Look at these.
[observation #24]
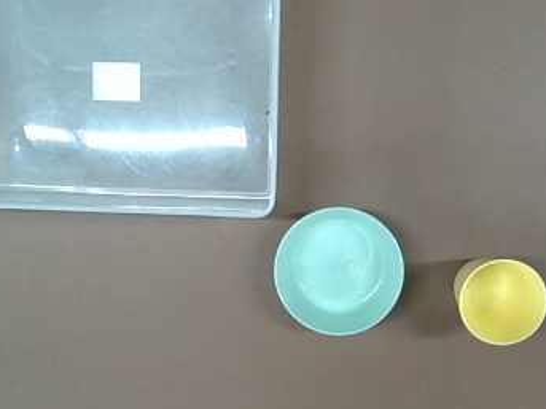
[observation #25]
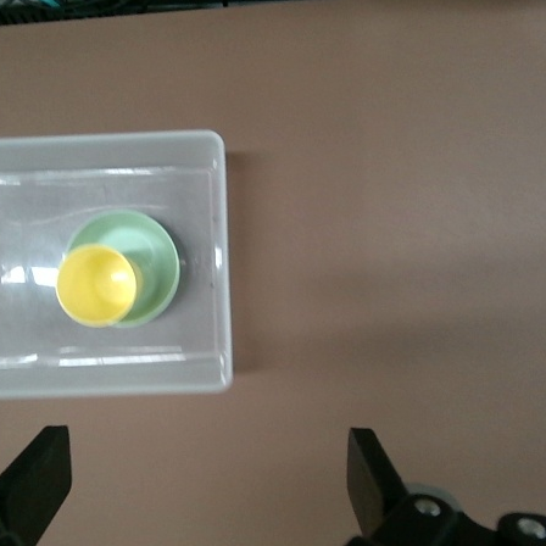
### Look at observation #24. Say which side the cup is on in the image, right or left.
right

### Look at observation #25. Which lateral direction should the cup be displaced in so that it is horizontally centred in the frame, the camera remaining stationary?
right

